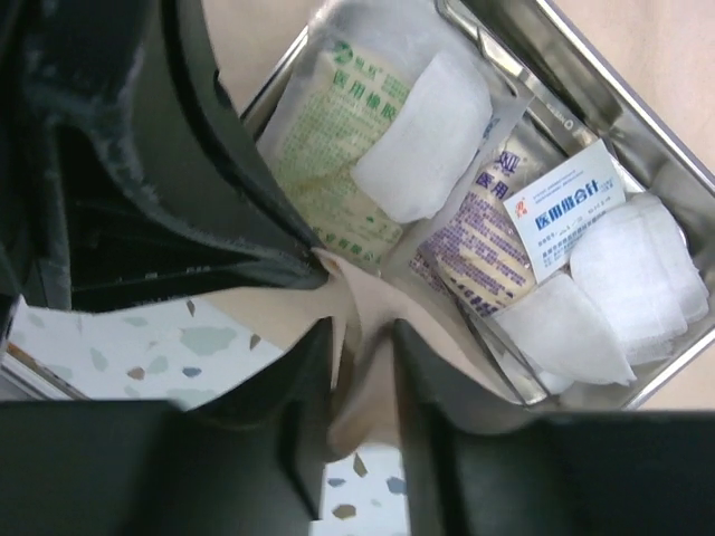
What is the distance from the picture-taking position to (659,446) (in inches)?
1.26

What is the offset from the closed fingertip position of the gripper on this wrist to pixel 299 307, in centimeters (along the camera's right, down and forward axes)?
(-3.7, 0.1, 10.5)

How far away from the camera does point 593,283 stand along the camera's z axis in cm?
22.3

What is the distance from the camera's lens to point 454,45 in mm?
186

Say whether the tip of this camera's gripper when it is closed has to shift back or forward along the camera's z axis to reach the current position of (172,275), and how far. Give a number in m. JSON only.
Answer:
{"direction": "back", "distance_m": 0.030}

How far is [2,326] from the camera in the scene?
0.103 m

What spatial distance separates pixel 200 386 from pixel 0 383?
0.129 metres

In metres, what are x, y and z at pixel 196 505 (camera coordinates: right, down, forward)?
(-0.016, 0.021, 0.040)

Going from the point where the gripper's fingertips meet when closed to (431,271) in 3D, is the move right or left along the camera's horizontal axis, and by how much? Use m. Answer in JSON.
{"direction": "right", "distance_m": 0.035}

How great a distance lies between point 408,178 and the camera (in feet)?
0.642

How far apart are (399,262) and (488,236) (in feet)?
0.152

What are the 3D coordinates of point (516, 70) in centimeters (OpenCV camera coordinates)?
(7.6, -10.3, 22.1)

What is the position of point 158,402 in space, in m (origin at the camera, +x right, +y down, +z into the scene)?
(-0.017, 0.010, 0.035)

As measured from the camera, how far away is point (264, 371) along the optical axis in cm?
9.7

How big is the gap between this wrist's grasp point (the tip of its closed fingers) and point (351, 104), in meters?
0.093

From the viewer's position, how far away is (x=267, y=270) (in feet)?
0.453

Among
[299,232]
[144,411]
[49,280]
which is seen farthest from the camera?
[299,232]

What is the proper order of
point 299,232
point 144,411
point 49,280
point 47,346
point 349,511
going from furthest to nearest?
1. point 349,511
2. point 47,346
3. point 299,232
4. point 49,280
5. point 144,411

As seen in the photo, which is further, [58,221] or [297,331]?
[297,331]

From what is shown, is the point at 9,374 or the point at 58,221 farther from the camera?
the point at 9,374

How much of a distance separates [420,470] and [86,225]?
0.088 m

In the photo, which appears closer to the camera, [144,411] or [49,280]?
[144,411]

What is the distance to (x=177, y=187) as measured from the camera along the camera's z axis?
0.249ft

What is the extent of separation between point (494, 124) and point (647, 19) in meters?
0.097

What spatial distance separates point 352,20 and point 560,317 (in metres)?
0.173

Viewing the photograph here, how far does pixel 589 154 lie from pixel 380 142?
10.9cm

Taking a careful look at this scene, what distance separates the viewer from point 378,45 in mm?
181
